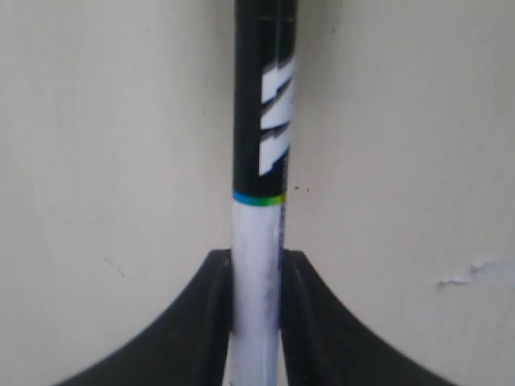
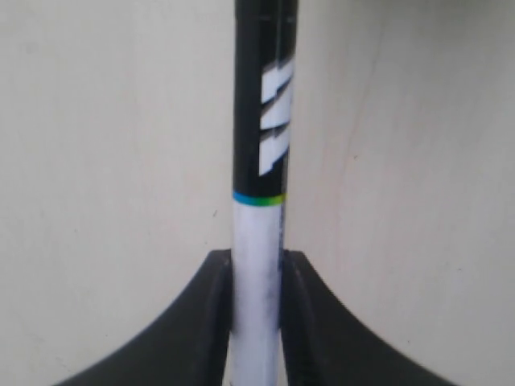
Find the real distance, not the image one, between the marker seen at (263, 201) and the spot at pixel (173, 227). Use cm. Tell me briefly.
10 cm
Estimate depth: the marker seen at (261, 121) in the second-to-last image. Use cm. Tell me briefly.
9 cm from the camera.
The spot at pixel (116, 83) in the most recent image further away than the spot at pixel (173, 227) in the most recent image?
no
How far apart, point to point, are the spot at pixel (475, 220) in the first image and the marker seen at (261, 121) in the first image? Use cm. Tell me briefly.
That's roughly 15 cm.
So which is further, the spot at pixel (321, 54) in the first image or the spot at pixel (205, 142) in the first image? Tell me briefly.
The spot at pixel (205, 142) in the first image is farther.
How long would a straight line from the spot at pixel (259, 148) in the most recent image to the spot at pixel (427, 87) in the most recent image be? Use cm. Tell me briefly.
It comes to 9 cm.
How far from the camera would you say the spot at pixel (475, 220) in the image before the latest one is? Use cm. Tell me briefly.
Around 20 cm.
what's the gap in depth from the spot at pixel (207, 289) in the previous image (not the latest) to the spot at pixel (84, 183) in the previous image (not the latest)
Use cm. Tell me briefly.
The spot at pixel (84, 183) in the previous image (not the latest) is farther by 14 cm.
